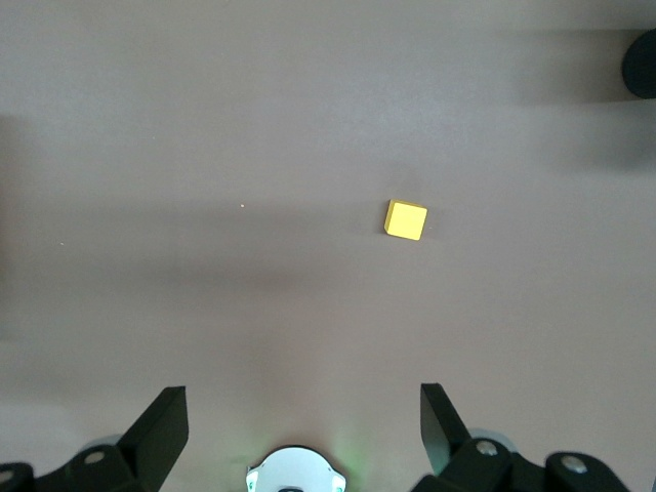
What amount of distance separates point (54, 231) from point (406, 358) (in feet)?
2.092

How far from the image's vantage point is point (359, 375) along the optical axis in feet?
2.319

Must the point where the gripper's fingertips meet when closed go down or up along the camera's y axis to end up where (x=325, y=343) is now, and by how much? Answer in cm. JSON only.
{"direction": "down", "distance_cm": 10.9}

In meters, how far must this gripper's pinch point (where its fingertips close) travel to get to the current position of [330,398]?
0.595

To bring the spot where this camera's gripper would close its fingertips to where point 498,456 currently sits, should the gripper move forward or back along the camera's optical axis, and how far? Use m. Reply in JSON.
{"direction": "back", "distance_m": 0.063}

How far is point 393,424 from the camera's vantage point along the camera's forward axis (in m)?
0.729

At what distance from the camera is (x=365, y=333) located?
688 millimetres

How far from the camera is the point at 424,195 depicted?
0.631 meters

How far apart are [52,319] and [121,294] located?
139 mm

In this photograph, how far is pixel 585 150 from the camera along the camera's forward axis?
23.93 inches

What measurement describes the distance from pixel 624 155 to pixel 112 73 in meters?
0.798

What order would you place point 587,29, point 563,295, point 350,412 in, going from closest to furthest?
1. point 587,29
2. point 563,295
3. point 350,412

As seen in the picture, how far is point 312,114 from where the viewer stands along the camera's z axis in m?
0.607

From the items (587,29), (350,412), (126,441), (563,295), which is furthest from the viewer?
(350,412)

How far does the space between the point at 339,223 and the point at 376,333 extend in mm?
203

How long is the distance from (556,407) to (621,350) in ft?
0.495

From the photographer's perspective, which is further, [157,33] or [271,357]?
[271,357]

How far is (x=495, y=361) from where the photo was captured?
69.4 cm

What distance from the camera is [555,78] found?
0.586 meters

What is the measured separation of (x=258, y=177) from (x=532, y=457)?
71.4 centimetres

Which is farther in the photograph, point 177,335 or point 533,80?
point 177,335

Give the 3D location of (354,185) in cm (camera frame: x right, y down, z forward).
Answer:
(3.7, -9.9, 63.1)

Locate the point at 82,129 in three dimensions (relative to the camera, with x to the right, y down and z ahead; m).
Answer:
(-0.391, -0.186, 0.620)

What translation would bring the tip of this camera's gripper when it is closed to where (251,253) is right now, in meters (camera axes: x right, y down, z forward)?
(-0.120, -0.050, 0.497)

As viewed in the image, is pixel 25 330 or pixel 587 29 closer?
pixel 587 29

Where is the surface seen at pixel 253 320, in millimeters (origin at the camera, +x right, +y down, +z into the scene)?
(-133, 126, 688)

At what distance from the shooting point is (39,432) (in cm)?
75.4
